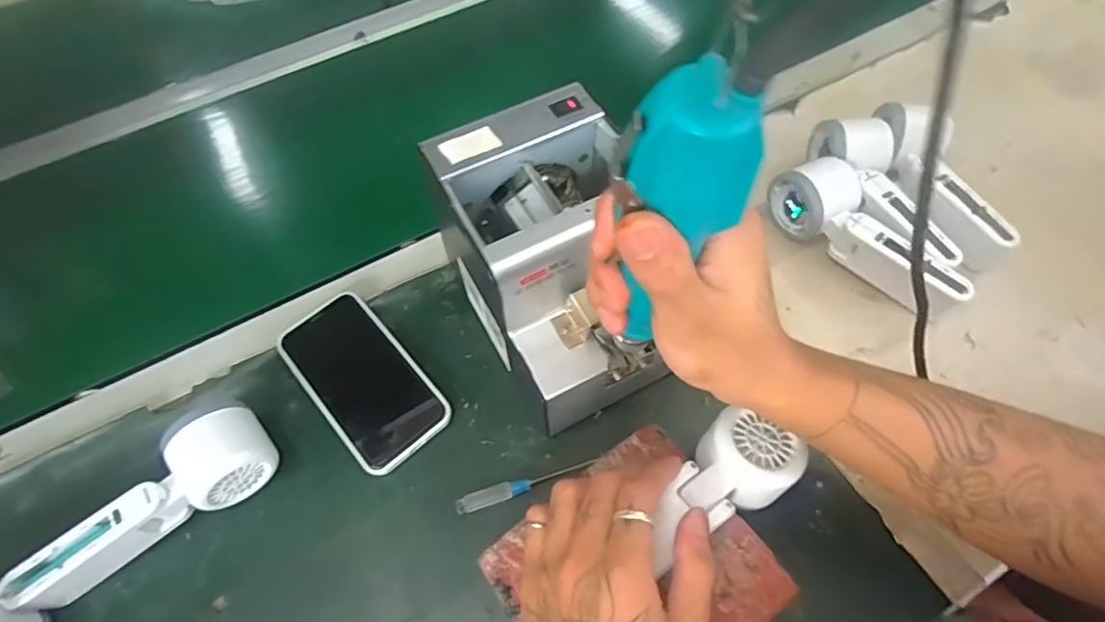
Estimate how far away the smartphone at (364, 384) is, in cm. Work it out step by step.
Edges: (315, 311), (417, 450)
Real size parallel to the image plane ≈ 13.3 cm
Size in the image = √((417 − 315)² + (450 − 311)²) = 172 px
Focal length ≈ 580 px
Distance from the camera = focal length × real size ÷ size in the image = 580 × 13.3 ÷ 172 = 44.8 cm
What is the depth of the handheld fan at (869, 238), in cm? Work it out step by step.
Edges: (775, 178), (974, 295)
Real size parallel to the image plane ≈ 18.8 cm
Size in the image = √((974 − 775)² + (295 − 178)²) = 231 px
Distance from the camera = focal length × real size ÷ size in the image = 580 × 18.8 ÷ 231 = 47.2 cm
